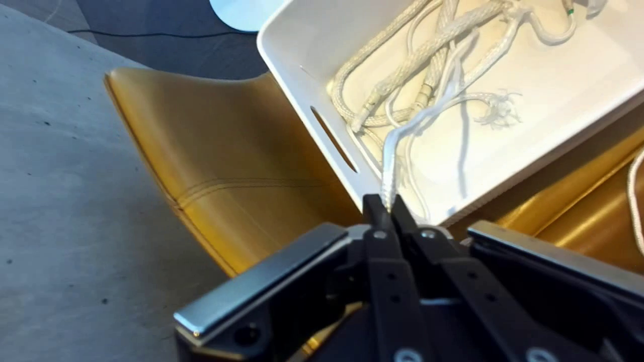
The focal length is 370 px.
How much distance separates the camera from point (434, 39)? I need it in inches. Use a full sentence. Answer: Point (434, 39) lies at roughly 18.3 inches from the camera.
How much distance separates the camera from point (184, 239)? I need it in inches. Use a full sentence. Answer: Point (184, 239) lies at roughly 20.1 inches from the camera.
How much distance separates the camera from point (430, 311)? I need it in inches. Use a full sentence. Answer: Point (430, 311) lies at roughly 3.6 inches from the camera.
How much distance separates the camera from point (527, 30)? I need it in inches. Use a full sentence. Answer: Point (527, 30) lies at roughly 17.2 inches from the camera.
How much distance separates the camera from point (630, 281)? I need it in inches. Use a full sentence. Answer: Point (630, 281) lies at roughly 3.9 inches from the camera.
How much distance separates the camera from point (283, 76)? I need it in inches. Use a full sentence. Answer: Point (283, 76) lies at roughly 15.9 inches from the camera.
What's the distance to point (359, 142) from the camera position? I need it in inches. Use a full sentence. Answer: The z-distance from the camera to point (359, 142) is 19.4 inches.
